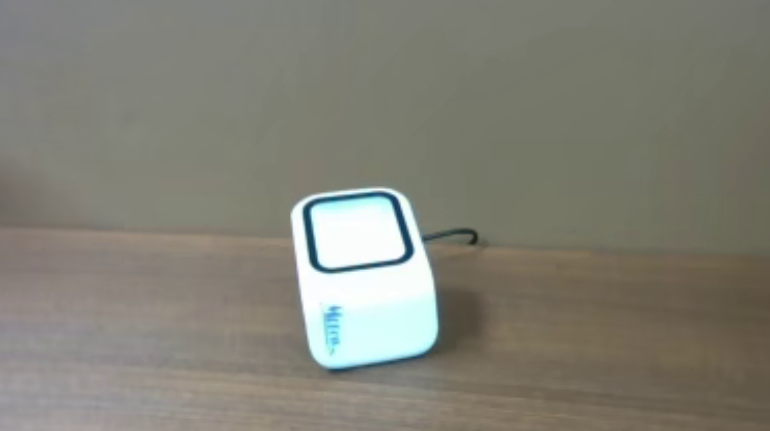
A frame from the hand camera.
- How wide is the white barcode scanner seen at (362,264) where the fingers would close on it?
- 8.9 cm
